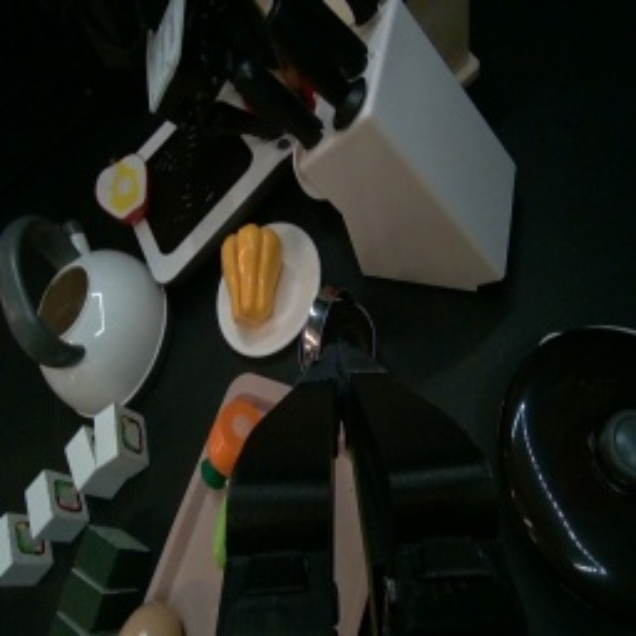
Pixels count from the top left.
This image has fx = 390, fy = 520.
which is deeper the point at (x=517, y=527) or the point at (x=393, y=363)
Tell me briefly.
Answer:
The point at (x=393, y=363) is farther.
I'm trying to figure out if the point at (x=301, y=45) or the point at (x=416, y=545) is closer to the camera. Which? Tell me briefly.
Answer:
The point at (x=416, y=545) sits closer.
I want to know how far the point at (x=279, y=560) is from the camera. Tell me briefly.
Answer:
71 millimetres.
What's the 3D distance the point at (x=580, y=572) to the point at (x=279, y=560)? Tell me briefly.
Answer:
Around 202 millimetres, point to point.
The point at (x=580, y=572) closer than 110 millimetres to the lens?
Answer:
No.
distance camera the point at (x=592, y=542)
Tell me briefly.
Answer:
Its depth is about 201 millimetres.
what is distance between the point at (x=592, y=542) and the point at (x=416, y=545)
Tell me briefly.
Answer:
Around 189 millimetres, point to point.
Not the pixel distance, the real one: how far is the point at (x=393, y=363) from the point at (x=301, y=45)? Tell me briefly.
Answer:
That's roughly 169 millimetres.
